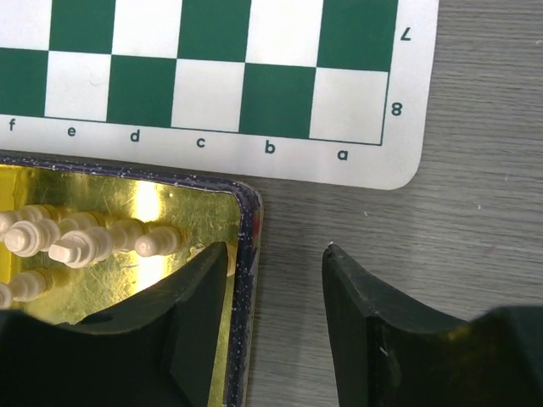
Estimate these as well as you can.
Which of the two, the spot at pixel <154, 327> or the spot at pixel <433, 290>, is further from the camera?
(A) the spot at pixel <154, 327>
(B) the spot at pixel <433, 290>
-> B
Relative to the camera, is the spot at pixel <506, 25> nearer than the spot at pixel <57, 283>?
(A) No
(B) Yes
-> B
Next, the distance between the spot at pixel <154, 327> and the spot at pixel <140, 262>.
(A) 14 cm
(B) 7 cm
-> A
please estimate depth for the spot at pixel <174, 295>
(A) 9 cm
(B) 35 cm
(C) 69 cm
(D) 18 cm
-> A
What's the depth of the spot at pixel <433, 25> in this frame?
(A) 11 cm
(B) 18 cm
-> B
